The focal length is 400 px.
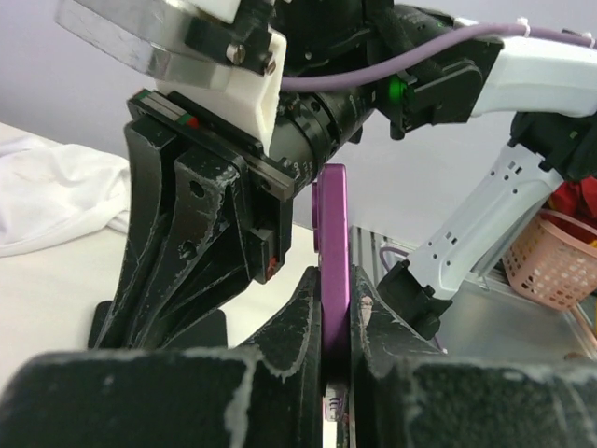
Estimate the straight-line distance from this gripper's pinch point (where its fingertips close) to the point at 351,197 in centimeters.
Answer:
65.9

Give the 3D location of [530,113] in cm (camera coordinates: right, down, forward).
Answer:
(24.5, -11.7, 40.0)

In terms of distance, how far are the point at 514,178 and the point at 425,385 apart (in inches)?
17.56

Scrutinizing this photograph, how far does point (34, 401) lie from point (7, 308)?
1.689 feet

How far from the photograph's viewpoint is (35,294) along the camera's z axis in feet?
1.58

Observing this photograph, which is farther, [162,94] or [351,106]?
[351,106]

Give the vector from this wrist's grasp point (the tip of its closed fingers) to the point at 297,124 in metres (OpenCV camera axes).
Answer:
(-0.015, -0.069, 0.057)

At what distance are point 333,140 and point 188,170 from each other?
94 mm

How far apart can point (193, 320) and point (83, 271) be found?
1.190 ft

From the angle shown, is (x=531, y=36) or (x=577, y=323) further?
(x=577, y=323)

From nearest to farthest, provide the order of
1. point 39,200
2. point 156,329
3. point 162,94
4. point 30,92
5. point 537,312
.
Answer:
point 162,94 < point 156,329 < point 39,200 < point 30,92 < point 537,312

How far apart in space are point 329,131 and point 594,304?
998mm

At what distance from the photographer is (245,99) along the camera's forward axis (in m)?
0.15

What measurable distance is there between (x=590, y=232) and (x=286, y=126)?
2.469 feet

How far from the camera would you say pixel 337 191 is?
0.12 meters

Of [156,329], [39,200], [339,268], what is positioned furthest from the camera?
[39,200]

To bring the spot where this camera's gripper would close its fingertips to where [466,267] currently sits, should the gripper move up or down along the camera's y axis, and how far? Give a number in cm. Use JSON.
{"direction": "down", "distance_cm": 3.2}

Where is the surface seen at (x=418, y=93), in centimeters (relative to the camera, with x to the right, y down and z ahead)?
(6.8, -7.3, 22.1)

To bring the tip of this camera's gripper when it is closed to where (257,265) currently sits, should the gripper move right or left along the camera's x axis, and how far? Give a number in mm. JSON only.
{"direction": "left", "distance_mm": 35}

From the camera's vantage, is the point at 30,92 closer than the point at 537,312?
Yes

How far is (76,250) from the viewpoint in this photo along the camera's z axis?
54.9cm

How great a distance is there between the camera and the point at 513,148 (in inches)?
16.41

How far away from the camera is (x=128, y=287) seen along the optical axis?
0.20 m

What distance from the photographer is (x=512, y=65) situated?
26.6cm

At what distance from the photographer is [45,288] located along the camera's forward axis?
0.49 m

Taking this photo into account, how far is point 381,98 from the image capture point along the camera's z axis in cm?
24.7

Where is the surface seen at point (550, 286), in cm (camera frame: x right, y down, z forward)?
(52.7, 13.0, 78.6)
